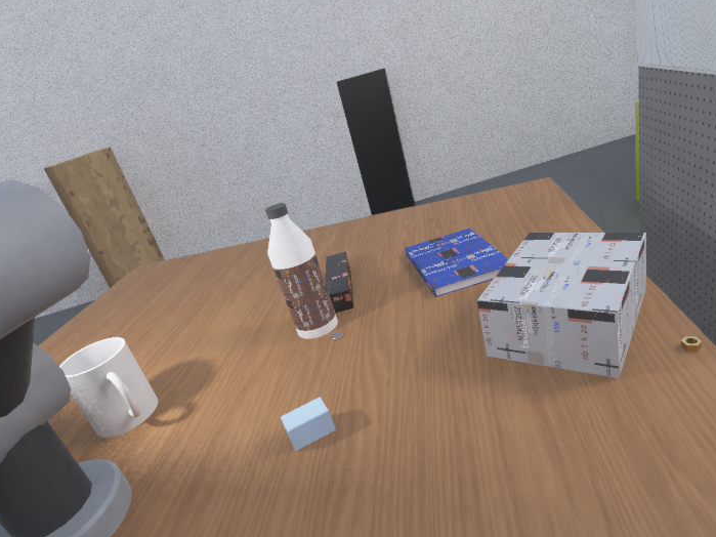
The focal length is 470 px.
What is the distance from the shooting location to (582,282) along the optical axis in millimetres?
516

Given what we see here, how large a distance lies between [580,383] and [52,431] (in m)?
0.545

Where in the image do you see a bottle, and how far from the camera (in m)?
[299, 276], 0.684 m

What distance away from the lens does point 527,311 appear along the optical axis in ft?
1.670

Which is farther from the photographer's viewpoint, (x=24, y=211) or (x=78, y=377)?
(x=78, y=377)

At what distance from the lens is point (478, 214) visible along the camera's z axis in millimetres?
1018

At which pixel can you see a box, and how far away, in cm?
(566, 301), 49.0 cm

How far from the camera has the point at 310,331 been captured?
72.2 cm

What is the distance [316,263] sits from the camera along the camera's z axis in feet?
2.300

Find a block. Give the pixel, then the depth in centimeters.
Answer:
(307, 423), 50.9 centimeters

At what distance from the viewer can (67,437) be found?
2.169 feet

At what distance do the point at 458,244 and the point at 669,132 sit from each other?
0.495 m

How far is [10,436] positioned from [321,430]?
28.7 cm

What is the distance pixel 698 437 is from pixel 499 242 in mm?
506

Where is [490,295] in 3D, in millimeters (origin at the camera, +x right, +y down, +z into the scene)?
(155, 32, 542)

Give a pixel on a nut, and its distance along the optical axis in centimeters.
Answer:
(690, 343), 48.8 centimeters

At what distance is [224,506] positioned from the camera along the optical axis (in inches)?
18.52

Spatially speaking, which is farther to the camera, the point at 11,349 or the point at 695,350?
the point at 695,350

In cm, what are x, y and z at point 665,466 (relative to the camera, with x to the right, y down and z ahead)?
(25.8, 16.6, 38.1)

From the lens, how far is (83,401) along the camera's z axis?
60.9cm
